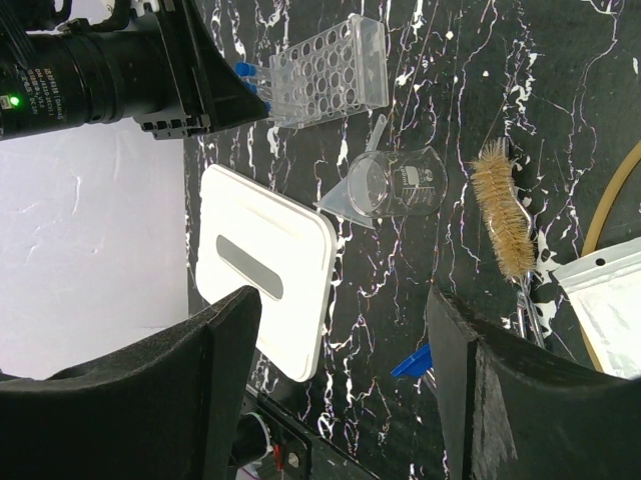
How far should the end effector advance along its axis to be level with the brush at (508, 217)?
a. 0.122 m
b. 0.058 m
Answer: a
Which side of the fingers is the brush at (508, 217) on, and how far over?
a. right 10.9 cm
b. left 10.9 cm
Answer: a
